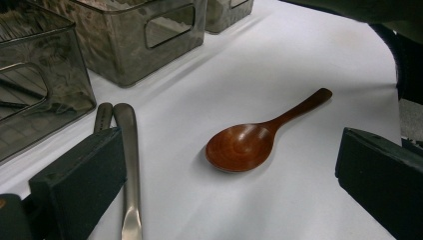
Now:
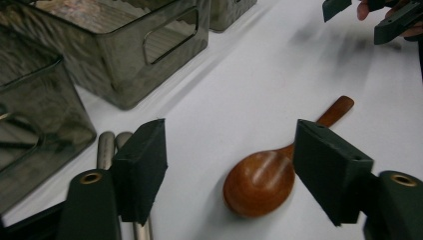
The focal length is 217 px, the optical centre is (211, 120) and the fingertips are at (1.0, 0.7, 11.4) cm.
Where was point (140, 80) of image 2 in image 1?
[139, 62]
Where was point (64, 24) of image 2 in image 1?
[76, 4]
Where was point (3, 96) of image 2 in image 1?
[20, 45]
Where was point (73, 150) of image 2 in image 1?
[74, 114]
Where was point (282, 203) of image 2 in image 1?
[260, 164]
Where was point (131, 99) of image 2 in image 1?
[130, 79]
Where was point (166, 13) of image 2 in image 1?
[166, 4]
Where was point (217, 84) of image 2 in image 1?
[209, 73]
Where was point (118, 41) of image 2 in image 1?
[122, 20]
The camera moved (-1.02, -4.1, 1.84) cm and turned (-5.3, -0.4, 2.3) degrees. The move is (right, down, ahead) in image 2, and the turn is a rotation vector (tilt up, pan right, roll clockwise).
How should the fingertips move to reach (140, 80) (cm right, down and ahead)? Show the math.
In image 1: (139, 62)
Lens distortion: small
With the camera's turn undone = (139, 62) rotated by (5.3, 0.4, -2.3) degrees = (136, 43)
Disparity in y = 43 − 80 = -37 px
Pixels from centre = 43 − 120 = -77 px
Depth = (focal length × move down − pixels from centre × move ahead) ÷ disparity = (217 × (-4.1) − (-77) × 1.84) ÷ (-37) = (-889.7 − (-141.68)) ÷ (-37) = -748.02 ÷ (-37) = 20.2 cm
Right of the camera = (x − centre x) × depth ÷ focal length = (140 − 211) × 20.2 ÷ 217 = -6.6 cm
Down from the camera = (y − centre y) × depth ÷ focal length = (80 − 120) × 20.2 ÷ 217 = -3.7 cm
From the fingertips = (right, down, depth) − fingertips = (-6.6, -3.7, 20.2) − (1.0, 0.7, 11.4) = (-7.6, -4.4, 8.8) cm
Would closing now pinch that exact spot? no
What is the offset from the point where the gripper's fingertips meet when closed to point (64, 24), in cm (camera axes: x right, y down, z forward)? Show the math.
In image 1: (76, 4)
Lens distortion: small
With the camera's turn undone = (76, 4) rotated by (5.3, 0.4, -2.3) degrees = (66, -17)
Disparity in y = -17 − 24 = -41 px
Pixels from centre = -17 − 120 = -137 px
Depth = (focal length × move down − pixels from centre × move ahead) ÷ disparity = (217 × (-4.1) − (-137) × 1.84) ÷ (-41) = (-889.7 − (-252.08)) ÷ (-41) = -637.62 ÷ (-41) = 15.6 cm
Right of the camera = (x − centre x) × depth ÷ focal length = (64 − 211) × 15.6 ÷ 217 = -10.6 cm
Down from the camera = (y − centre y) × depth ÷ focal length = (24 − 120) × 15.6 ÷ 217 = -6.9 cm
From the fingertips = (right, down, depth) − fingertips = (-10.6, -6.9, 15.6) − (1.0, 0.7, 11.4) = (-11.6, -7.6, 4.2) cm
Would closing now pinch that exact spot? no
